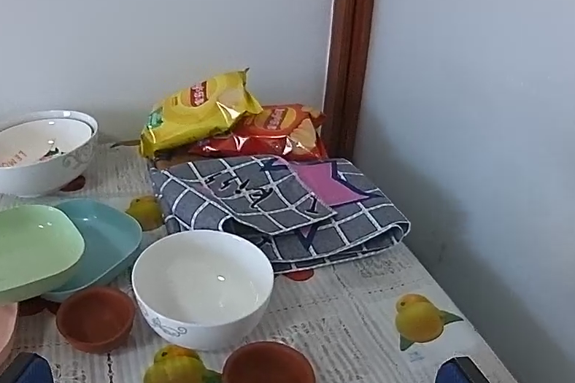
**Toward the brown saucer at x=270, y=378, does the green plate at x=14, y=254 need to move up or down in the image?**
Down

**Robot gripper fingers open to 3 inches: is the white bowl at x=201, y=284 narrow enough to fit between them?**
No

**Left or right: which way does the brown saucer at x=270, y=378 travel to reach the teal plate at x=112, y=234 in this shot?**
Left

